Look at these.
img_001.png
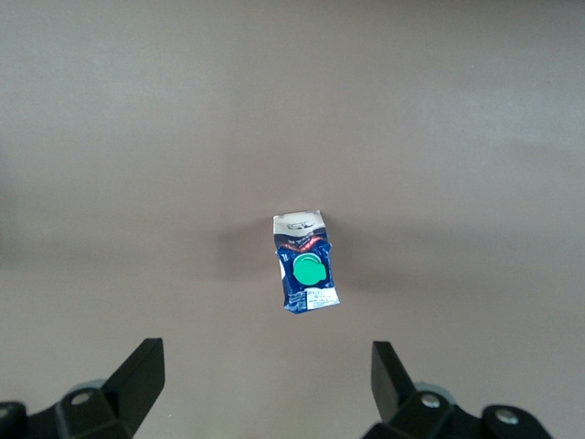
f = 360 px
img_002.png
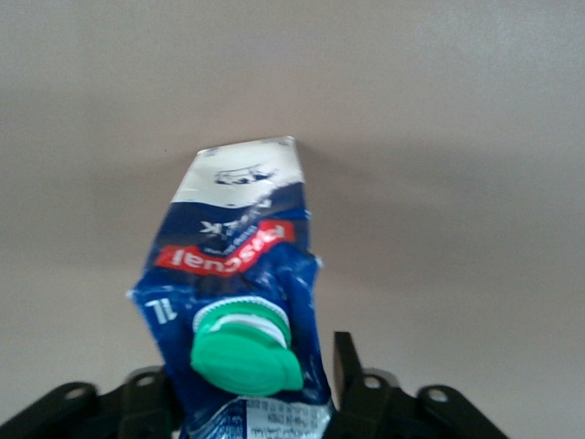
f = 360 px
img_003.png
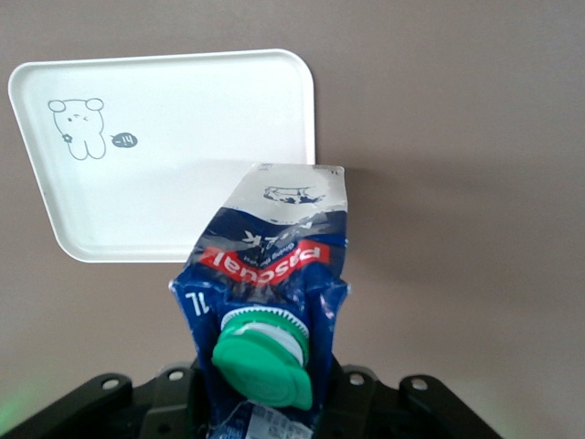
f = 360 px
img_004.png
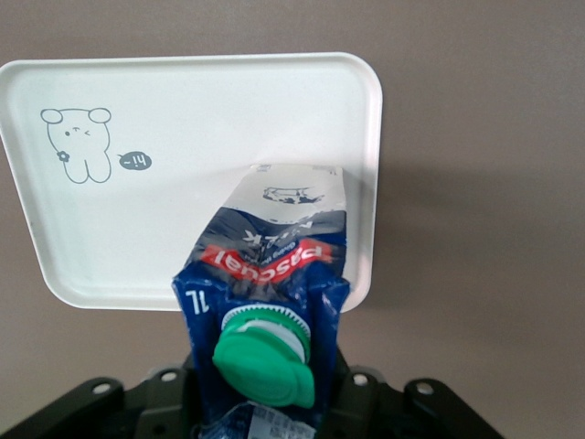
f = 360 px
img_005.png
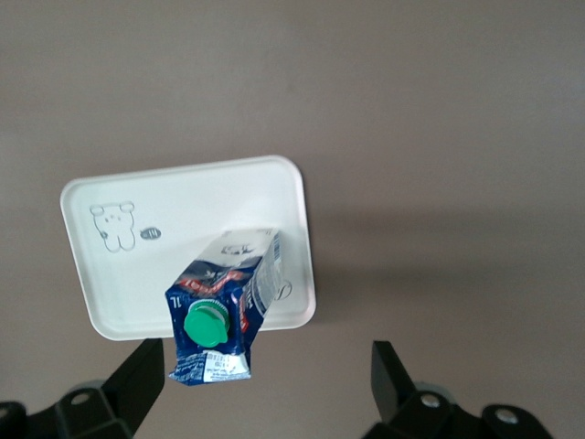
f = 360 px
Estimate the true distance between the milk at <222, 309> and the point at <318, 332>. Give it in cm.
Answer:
24.2 centimetres
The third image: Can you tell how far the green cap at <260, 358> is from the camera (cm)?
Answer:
10.9 centimetres
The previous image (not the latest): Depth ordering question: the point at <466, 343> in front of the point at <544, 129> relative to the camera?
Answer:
Nope
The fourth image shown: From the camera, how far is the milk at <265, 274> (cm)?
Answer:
13.7 centimetres
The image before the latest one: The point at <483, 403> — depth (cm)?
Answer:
36.9 centimetres
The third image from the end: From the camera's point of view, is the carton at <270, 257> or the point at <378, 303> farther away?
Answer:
The point at <378, 303>
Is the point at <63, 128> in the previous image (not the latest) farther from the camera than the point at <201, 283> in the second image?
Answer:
Yep
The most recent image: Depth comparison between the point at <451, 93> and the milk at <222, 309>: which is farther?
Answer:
The point at <451, 93>
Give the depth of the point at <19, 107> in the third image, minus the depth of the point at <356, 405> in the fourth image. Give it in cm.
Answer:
26.5 centimetres
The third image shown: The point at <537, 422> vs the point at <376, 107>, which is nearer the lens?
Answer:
The point at <376, 107>
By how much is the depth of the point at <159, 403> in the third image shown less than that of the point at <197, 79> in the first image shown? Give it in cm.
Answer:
41.5 centimetres
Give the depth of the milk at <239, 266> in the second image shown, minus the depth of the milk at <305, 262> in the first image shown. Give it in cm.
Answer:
-26.5 centimetres
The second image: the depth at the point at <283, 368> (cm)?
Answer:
10.7 centimetres
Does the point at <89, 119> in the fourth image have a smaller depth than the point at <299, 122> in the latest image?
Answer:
Yep
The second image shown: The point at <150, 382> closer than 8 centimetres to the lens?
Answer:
Nope
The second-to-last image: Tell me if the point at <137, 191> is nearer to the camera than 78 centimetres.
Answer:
Yep
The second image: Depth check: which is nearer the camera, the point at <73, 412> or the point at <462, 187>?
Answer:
The point at <73, 412>
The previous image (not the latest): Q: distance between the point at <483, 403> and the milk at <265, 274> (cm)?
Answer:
35.7 centimetres
